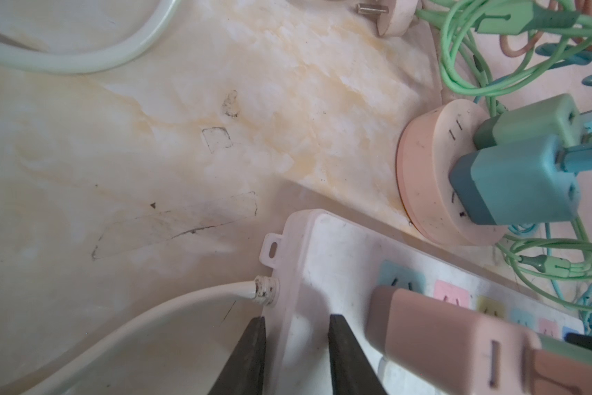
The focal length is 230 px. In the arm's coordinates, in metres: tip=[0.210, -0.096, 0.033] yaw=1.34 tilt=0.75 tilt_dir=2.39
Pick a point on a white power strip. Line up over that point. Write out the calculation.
White power strip: at (330, 259)
Where the gripper would land: (294, 332)
Gap right in the picture ≈ 0.015 m
Gap up in the picture ≈ 0.027 m
Picture right, in the arm's axes = (cos(yaw), sin(yaw)) = (cos(1.34), sin(1.34)) = (0.229, 0.973)
Picture up, in the arm's axes = (-sin(yaw), cos(yaw)) = (-0.973, 0.229)
Move = gap right × picture right + gap up × picture up = 0.015 × (0.229, 0.973) + 0.027 × (-0.973, 0.229) = (-0.023, 0.021) m
New position = tip + move = (0.210, -0.096) + (-0.023, 0.021) = (0.187, -0.075) m
Distance to move = √((-0.023)² + 0.021²) = 0.031 m
Lined up before the move (within 0.02 m)? 0.031 ≥ 0.02, so no
